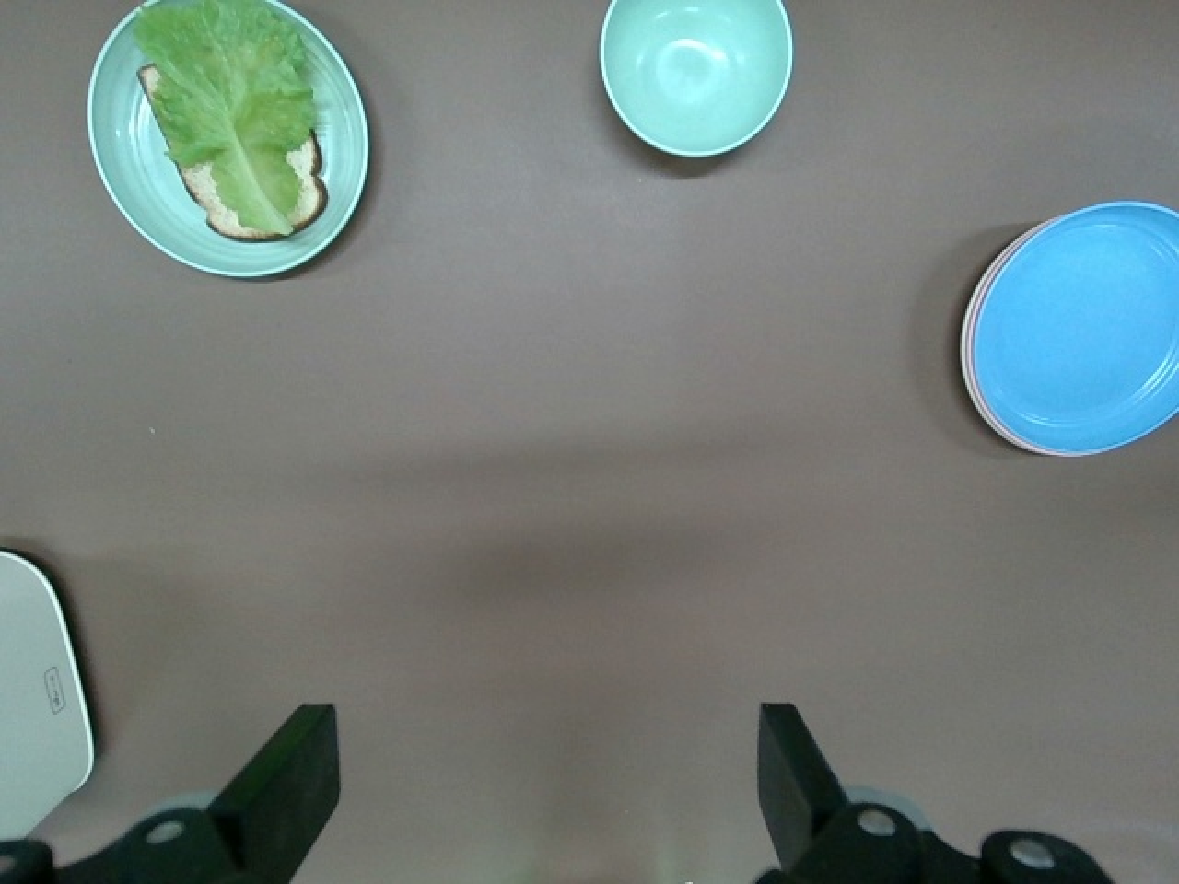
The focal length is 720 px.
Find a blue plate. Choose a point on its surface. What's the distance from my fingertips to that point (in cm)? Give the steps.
Where the fingertips would meet: at (550, 719), depth ~ 16.4 cm
Blue plate: at (1082, 325), depth ~ 58.5 cm
Ahead = object depth - fingertip depth = 58.5 - 16.4 = 42.1 cm
Right of the fingertips ~ 41.3 cm
Down from the fingertips ~ -16.5 cm
Straight-line distance = sqrt(ahead**2 + right**2 + down**2) = sqrt(42.1**2 + 41.3**2 + (-16.5)**2) = 61.2 cm
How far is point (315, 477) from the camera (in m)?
0.597
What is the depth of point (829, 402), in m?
0.599
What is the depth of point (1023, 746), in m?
0.676
